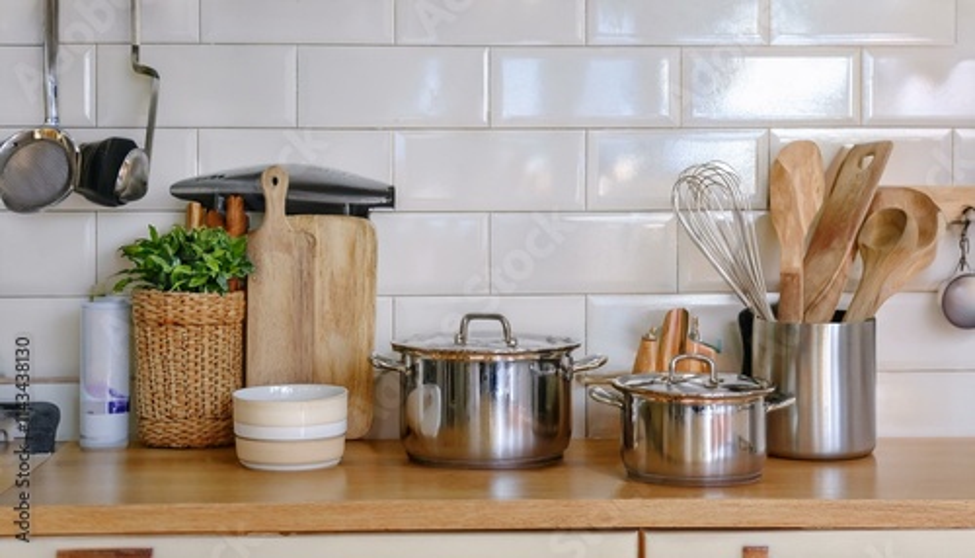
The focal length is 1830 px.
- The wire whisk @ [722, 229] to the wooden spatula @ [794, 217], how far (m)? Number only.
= 0.10
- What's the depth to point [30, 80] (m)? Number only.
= 2.24
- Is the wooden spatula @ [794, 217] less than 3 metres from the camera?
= yes
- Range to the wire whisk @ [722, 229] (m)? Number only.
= 2.28
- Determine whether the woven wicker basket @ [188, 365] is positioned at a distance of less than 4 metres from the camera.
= yes
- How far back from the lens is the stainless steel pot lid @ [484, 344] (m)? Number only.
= 2.09
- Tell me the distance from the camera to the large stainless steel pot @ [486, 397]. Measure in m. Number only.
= 2.05
